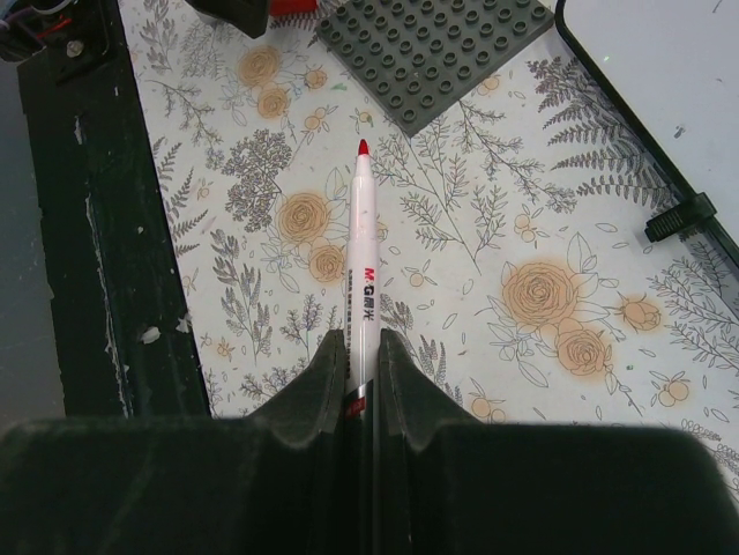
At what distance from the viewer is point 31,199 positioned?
16.28 inches

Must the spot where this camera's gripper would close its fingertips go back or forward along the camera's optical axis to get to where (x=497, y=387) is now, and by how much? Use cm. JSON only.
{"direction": "forward", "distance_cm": 12.3}

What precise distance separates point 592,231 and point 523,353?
86mm

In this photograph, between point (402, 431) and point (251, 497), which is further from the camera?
point (402, 431)

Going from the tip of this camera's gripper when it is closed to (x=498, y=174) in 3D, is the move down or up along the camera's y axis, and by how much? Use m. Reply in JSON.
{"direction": "up", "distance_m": 0.091}

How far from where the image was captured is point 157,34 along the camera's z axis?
41.8cm

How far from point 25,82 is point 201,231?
0.288m

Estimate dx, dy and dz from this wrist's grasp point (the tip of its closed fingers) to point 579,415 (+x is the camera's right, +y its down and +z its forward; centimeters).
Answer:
(12.1, 5.7, 10.8)

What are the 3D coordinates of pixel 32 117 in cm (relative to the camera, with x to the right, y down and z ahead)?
(-33.0, -16.2, 43.9)

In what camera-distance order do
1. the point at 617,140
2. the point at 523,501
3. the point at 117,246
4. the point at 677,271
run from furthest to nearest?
the point at 117,246 > the point at 617,140 > the point at 677,271 > the point at 523,501

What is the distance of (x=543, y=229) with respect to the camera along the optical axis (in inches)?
11.23

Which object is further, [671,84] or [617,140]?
[617,140]

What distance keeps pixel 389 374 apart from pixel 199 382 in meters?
0.268

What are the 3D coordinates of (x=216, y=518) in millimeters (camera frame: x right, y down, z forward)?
(-10, 15, 28)

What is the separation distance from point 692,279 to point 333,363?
245mm

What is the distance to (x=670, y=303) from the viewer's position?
0.257 m

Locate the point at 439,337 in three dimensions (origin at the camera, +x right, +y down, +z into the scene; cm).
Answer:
(4.4, 3.4, 28.8)

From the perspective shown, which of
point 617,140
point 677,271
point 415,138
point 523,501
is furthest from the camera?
point 415,138

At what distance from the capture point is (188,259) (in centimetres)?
35.2

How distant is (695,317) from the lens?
0.827 ft

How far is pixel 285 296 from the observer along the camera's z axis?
32.2 centimetres

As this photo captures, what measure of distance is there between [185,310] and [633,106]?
12.99 inches

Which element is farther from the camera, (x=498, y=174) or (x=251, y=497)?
(x=498, y=174)

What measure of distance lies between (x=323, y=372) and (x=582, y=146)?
0.863 feet

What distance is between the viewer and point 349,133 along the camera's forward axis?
1.111 feet

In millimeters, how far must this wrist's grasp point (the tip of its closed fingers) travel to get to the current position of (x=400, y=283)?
156

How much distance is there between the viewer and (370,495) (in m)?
0.098
